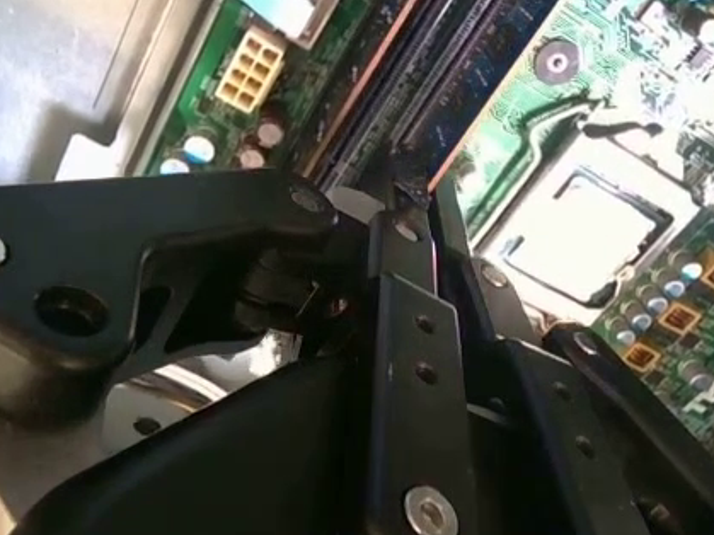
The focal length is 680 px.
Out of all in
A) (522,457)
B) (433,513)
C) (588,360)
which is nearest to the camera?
(433,513)

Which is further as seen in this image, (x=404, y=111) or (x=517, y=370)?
(x=404, y=111)

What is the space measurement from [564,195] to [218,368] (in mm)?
130

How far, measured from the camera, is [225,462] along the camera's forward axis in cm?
6.9

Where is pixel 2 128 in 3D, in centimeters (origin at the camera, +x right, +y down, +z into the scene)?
(-10.5, -4.1, 20.0)

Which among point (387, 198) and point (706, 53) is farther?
point (706, 53)

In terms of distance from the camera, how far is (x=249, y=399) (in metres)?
0.079

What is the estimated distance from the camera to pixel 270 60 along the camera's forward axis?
161mm

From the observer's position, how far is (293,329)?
0.112 m

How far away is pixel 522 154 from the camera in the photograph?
7.25 inches

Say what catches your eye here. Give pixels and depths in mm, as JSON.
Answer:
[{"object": "ram", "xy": [411, 9], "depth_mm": 153}]

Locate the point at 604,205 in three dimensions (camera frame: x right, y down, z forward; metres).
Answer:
(0.070, -0.018, 0.188)

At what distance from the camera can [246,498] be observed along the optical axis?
0.218 ft

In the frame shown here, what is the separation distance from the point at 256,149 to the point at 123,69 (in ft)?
0.166

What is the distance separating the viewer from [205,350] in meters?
0.105

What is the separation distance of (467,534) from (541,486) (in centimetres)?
1.8

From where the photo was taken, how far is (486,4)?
6.11 inches

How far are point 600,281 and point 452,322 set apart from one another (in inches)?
4.68
